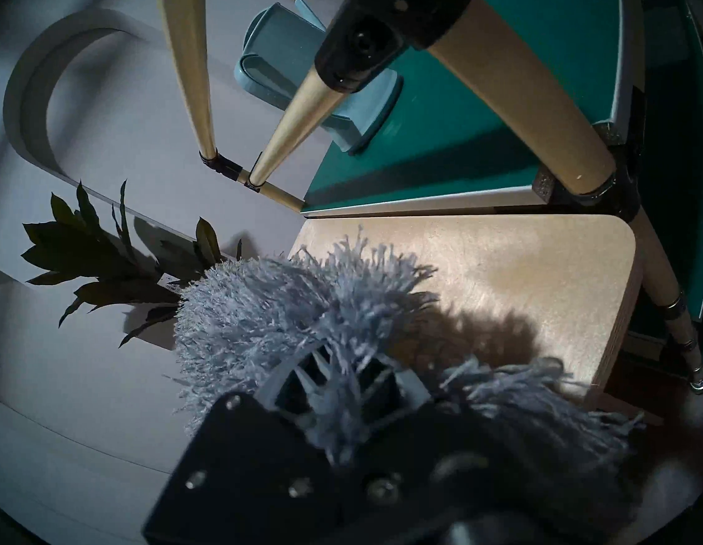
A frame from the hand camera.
* **depth reading for pixel (x=143, y=90) (cm):** 126
* **depth reading for pixel (x=197, y=129) (cm):** 35
* **depth reading for pixel (x=115, y=390) (cm):** 137
* **depth reading for pixel (x=298, y=86) (cm):** 38
